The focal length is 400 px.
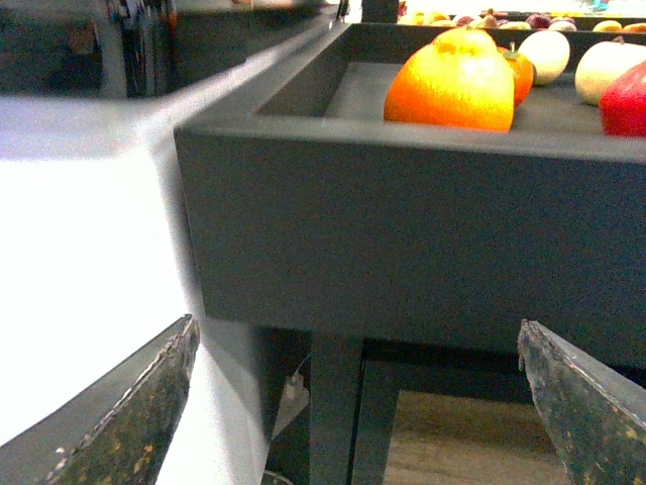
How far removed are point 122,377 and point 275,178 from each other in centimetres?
11.6

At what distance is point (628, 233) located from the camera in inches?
6.62

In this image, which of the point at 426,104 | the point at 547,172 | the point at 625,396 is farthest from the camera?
the point at 426,104

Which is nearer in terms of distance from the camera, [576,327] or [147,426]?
[147,426]

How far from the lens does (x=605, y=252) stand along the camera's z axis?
0.571ft

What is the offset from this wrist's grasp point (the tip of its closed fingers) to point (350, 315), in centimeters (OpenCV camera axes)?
(0.6, 1.4, 10.7)

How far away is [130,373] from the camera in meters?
0.075

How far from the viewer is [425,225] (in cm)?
17.9

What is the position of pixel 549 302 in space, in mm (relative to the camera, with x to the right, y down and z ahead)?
(108, 26, 190)

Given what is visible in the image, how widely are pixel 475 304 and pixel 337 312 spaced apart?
6.8cm

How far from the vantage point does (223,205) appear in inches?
7.31

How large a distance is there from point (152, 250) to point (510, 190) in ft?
0.538

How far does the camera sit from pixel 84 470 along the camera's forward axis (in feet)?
0.198

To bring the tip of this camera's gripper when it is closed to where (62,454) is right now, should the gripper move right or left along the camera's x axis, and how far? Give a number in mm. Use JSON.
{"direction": "left", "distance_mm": 47}

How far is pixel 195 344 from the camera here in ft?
0.325

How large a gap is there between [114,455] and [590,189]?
18.2cm

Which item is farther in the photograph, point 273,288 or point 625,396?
point 273,288

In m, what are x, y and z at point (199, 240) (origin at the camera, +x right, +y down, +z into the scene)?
(-0.060, -0.003, 0.198)

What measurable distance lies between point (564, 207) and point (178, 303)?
0.630 feet

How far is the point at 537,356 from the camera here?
0.302 feet

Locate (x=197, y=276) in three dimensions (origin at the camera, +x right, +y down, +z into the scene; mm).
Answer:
(-68, 16, 218)

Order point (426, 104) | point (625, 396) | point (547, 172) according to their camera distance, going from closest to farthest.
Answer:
1. point (625, 396)
2. point (547, 172)
3. point (426, 104)

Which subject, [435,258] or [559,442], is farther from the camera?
[435,258]

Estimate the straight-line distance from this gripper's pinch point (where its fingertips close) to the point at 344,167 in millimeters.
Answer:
87

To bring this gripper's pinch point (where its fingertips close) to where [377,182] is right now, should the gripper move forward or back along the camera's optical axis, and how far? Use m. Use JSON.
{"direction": "forward", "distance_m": 0.070}

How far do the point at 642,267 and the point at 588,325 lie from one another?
0.120ft

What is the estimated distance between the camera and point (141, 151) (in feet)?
0.560
